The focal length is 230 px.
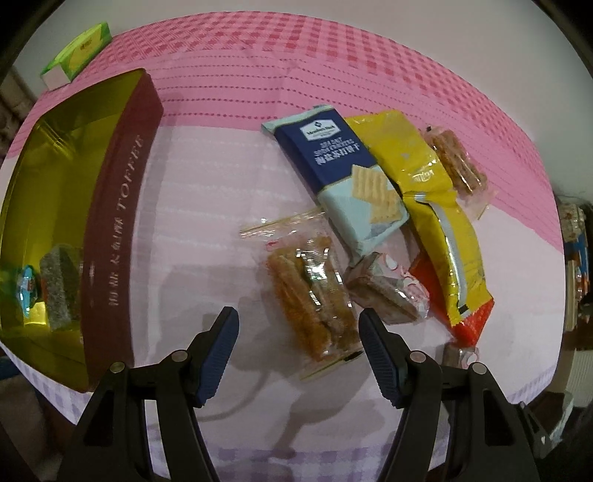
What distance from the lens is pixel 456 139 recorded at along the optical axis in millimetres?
171

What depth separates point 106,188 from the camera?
9.5 centimetres

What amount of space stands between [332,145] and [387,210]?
59 mm

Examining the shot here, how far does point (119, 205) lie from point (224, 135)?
0.094 m

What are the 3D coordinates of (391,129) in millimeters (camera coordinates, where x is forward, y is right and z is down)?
(167, 82, -106)

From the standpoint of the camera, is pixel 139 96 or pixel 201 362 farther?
pixel 139 96

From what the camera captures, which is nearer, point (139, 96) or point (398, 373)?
point (398, 373)

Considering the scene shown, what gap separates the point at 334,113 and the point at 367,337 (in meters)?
0.160

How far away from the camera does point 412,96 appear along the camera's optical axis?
0.661ft

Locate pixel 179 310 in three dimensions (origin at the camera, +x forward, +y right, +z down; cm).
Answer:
(12.9, -7.5, 3.8)

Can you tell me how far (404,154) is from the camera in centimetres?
15.6

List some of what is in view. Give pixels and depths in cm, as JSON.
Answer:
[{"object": "open maroon toffee tin", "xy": [115, 230], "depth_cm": 10.8}]

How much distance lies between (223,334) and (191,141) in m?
0.147

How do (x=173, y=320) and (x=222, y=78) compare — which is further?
(x=222, y=78)

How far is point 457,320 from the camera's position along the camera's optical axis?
115mm

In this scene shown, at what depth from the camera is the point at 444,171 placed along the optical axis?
164 millimetres

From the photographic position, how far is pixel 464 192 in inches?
6.80

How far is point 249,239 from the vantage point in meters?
0.143
